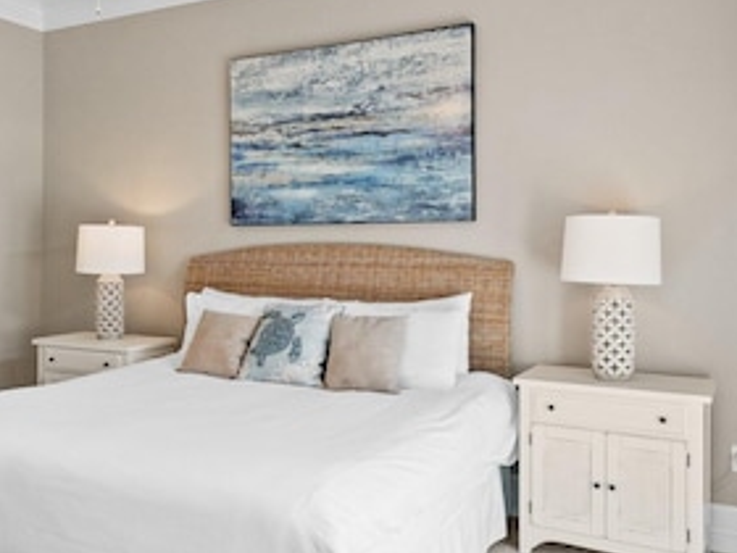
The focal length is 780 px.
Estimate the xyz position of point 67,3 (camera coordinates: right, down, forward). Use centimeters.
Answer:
(-192, -174, 480)

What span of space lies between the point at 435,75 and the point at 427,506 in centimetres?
217

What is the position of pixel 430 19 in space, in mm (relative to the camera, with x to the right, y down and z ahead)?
(297, -1260, 3772)

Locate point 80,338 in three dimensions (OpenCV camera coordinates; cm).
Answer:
(-166, 35, 443)

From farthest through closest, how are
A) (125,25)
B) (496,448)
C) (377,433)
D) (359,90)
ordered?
(125,25) > (359,90) > (496,448) > (377,433)

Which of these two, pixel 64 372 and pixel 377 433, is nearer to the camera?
pixel 377 433

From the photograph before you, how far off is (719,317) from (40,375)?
139 inches

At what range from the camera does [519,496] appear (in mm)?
3285

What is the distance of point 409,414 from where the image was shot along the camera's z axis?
110 inches

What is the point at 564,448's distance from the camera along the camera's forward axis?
10.2 feet

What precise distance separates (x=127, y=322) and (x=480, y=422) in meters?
2.64

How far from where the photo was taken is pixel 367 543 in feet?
6.43

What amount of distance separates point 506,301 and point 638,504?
40.3 inches

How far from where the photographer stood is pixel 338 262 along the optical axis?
398cm

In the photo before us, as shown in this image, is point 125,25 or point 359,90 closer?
point 359,90

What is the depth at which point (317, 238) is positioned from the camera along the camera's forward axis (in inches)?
162

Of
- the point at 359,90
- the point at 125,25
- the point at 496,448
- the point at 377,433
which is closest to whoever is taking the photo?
the point at 377,433

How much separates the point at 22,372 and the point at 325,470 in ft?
11.8

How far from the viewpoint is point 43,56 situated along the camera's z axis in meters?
4.99

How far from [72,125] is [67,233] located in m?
0.70

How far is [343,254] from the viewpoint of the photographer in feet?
13.1

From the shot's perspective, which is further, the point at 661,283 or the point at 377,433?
the point at 661,283

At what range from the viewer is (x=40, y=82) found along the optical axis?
4983mm
